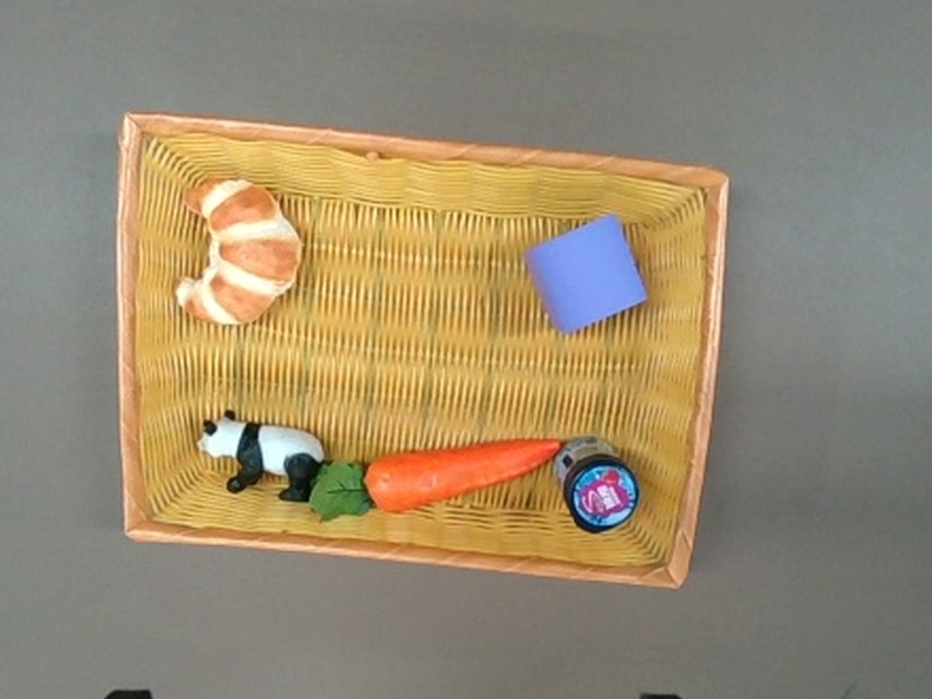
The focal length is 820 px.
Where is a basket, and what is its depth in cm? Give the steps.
Location: (409, 339)
Edges: (119, 323), (712, 377)
Span in pixels = √((712 - 119)² + (377 - 323)²) = 595 px
Physical span ≈ 39.8 cm
Distance = focal length × physical span / span in pixels = 820 × 39.8 / 595 = 54.9 cm
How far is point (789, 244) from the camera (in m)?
0.599
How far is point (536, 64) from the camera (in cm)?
57.8
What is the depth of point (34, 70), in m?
0.579
